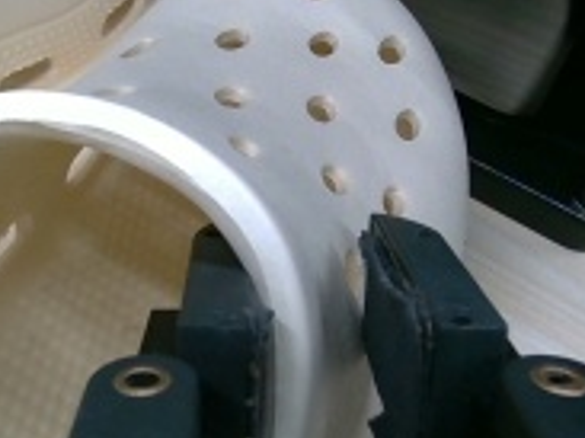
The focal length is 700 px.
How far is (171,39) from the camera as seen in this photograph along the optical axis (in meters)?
0.14

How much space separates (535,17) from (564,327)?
0.14 meters

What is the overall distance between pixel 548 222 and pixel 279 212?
15.2cm

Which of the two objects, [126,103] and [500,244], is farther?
[500,244]

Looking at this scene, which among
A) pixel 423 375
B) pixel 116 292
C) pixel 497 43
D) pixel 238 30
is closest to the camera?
pixel 423 375

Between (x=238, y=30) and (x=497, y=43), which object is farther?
(x=497, y=43)

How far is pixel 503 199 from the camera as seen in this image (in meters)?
0.22

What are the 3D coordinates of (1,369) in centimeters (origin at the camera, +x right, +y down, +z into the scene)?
(-6.8, 3.5, 15.7)

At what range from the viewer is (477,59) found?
10.55 inches

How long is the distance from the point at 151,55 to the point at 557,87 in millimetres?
164

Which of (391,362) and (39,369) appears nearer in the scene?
(391,362)

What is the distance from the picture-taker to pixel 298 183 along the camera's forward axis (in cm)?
10.1

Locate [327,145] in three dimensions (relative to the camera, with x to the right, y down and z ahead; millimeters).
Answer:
(6, -13, 125)

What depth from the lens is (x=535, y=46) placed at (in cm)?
27.9

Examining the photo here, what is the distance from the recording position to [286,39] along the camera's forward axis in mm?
151

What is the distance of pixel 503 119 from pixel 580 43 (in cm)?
6.4

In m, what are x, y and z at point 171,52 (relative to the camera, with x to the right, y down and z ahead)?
(-0.024, -0.032, 0.133)

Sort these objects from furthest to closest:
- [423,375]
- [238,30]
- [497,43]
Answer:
1. [497,43]
2. [238,30]
3. [423,375]

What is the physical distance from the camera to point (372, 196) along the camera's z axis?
129 mm

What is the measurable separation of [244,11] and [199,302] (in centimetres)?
9.6

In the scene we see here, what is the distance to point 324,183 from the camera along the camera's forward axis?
114 millimetres

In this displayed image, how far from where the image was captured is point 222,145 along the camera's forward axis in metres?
0.09
